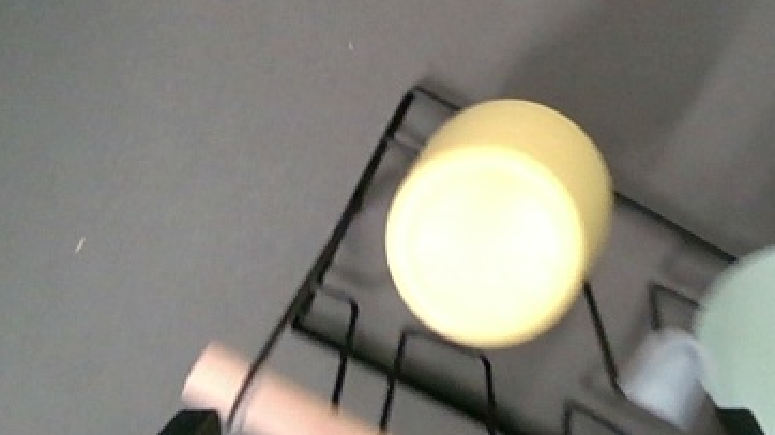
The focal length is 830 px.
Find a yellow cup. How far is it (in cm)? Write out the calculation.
Position in the image: (493, 223)
Opposite edges: (407, 173), (589, 274)
Apparent size = sqrt((589 - 407)**2 + (274 - 173)**2) = 208 px
Actual size ~ 5.7 cm
Depth = focal length * actual size / apparent size = 830 * 5.7 / 208 = 22.7 cm
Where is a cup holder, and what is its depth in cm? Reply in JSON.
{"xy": [457, 361], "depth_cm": 40.4}
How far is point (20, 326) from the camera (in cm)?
39.8
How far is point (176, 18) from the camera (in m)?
0.370
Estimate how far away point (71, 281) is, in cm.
39.4
